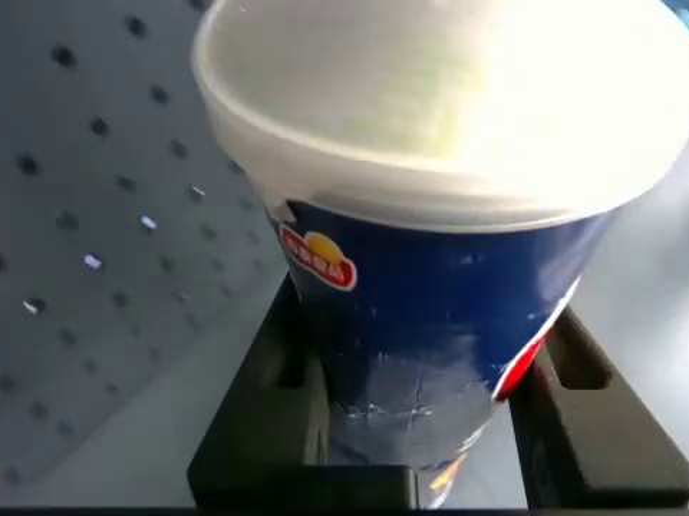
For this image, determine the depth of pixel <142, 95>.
Somewhere near 166 mm.
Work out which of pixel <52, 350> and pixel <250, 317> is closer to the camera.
Pixel <52, 350> is closer to the camera.
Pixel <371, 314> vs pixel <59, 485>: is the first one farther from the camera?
No
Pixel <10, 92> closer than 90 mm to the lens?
No
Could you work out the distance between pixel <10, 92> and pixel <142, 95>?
My estimate is 39 mm.
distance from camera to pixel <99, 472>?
229 mm from the camera.
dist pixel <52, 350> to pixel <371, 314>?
Just about 179 mm.
